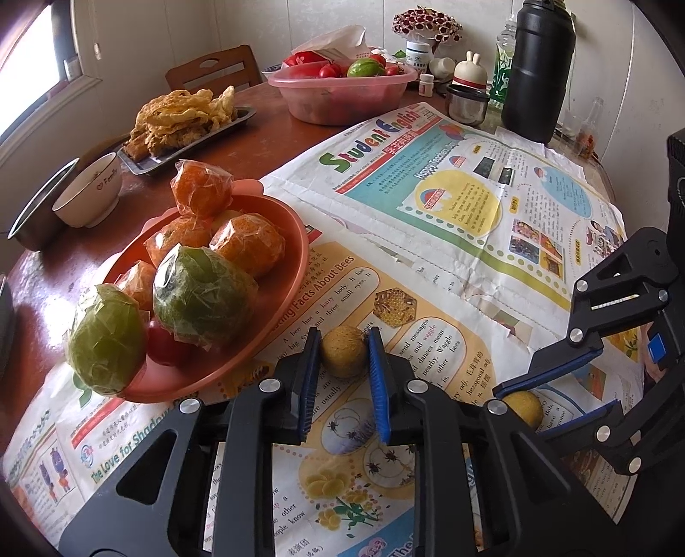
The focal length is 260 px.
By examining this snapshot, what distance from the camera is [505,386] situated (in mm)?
97

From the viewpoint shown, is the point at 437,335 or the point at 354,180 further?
the point at 354,180

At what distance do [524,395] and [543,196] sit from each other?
219 millimetres

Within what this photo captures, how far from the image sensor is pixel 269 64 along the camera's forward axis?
84.9cm

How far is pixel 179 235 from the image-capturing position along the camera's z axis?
0.132 meters

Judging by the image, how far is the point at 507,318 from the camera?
13.4cm

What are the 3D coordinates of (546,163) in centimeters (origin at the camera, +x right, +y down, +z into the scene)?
(27.5, -15.0, 25.4)

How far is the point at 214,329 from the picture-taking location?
0.098 metres

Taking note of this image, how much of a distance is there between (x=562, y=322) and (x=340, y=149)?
0.243 m

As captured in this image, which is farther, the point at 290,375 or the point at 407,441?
the point at 290,375

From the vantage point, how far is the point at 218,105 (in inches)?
12.19

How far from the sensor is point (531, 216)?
0.623 feet

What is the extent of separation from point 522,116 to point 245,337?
471 mm

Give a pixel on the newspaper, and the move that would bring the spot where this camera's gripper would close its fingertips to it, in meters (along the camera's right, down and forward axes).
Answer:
(428,240), offset (0.059, -0.058, 0.042)

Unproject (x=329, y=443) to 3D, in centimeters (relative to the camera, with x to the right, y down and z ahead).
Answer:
(-0.6, 7.5, 10.0)

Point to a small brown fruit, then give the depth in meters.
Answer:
[343,358], 0.105 meters

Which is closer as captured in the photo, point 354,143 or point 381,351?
point 381,351

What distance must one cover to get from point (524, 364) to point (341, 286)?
0.116 m

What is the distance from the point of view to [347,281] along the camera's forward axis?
0.504ft
